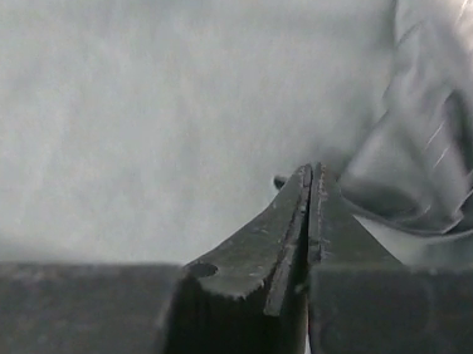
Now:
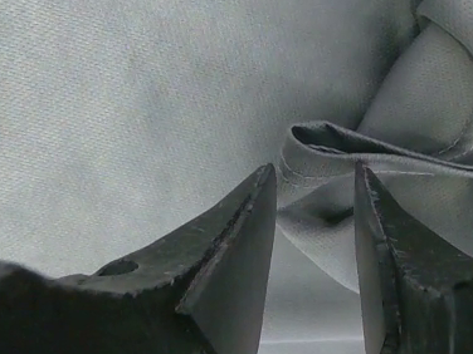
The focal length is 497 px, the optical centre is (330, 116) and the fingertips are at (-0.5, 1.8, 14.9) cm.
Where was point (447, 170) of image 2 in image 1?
[394, 229]
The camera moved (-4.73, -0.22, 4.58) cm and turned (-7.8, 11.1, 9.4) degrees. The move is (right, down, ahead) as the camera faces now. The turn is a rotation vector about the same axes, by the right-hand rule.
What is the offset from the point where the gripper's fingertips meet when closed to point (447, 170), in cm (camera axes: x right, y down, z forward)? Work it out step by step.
Match in image 1: (394, 229)
Lens distortion: small
Corrected for the turn = (394, 229) rotated by (7.8, -11.1, -9.4) degrees = (309, 155)
Shift in x = 309 - 447 = -138 px
Pixels from centre = 309 - 330 = -21 px
Depth = (focal length · move right - pixels from centre · move ahead) / shift = (497 · (-4.73) - (-21) · 4.58) / (-138) = (-2350.81 - (-96.18)) / (-138) = -2254.63 / (-138) = 16.3 cm
Right of the camera = (x - centre x) · depth / focal length = (447 - 330) · 16.3 / 497 = 3.8 cm
Down from the camera = (y - centre y) · depth / focal length = (170 - 116) · 16.3 / 497 = 1.8 cm
Offset = (right, down, depth) - fingertips = (3.8, 1.8, 16.3) - (-0.5, 1.8, 14.9) = (4.3, 0.0, 1.4) cm
Would the fingertips close on that exact spot? maybe
